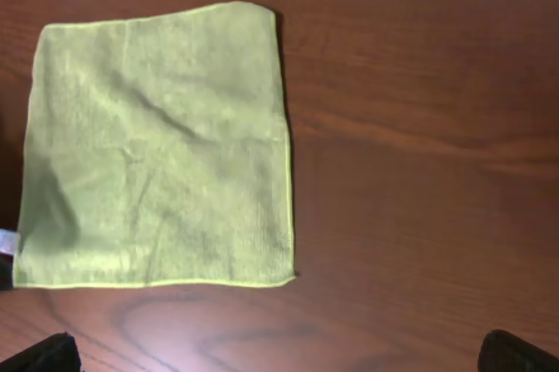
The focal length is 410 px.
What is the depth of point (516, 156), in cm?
36.5
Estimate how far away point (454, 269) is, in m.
0.36
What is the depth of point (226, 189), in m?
0.41
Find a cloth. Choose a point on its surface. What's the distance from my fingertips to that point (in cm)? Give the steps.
Where the fingertips would meet: pixel (272, 364), depth ~ 9.5 cm
Cloth: pixel (156, 202), depth ~ 42.2 cm
Ahead = object depth - fingertip depth = 42.2 - 9.5 = 32.7 cm
Right of the fingertips ~ -11.9 cm
Down from the fingertips ~ -4.5 cm
Distance = sqrt(ahead**2 + right**2 + down**2) = sqrt(32.7**2 + (-11.9)**2 + (-4.5)**2) = 35.1 cm
